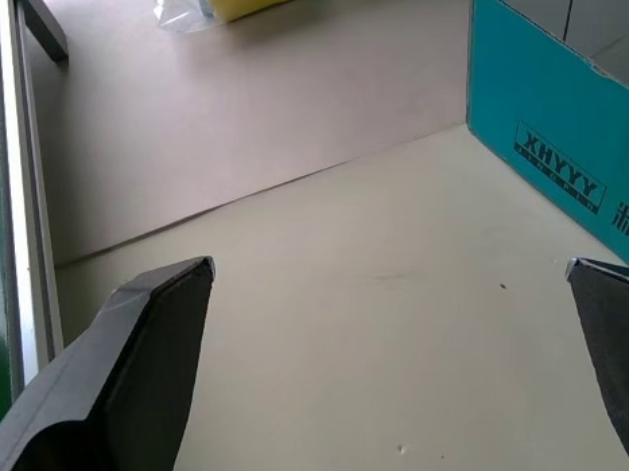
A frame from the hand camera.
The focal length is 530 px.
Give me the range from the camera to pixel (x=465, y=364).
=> Its depth is about 0.224 meters.
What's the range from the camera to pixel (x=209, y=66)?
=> The camera is 0.394 meters from pixel (x=209, y=66).
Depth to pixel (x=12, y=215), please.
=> Looks like 0.246 meters.
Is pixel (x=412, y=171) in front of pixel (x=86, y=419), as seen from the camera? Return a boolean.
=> False
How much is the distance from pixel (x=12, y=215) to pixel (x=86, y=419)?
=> Somewhere around 0.217 meters.
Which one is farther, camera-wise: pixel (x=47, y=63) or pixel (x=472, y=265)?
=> It would be pixel (x=47, y=63).
